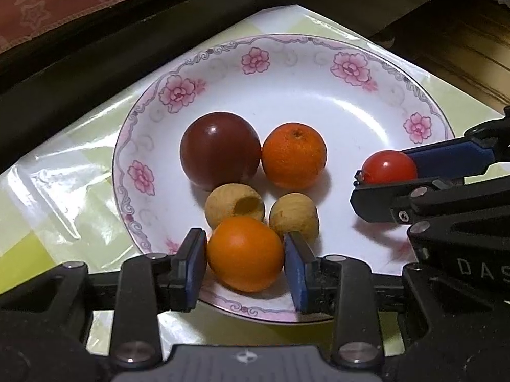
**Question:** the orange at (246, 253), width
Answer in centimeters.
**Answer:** Roughly 3.1 cm.

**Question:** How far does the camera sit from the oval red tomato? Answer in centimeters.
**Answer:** Roughly 17.4 cm.

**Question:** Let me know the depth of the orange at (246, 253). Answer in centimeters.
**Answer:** Roughly 14.2 cm.

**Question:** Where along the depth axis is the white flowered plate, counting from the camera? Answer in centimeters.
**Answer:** Roughly 23.5 cm.

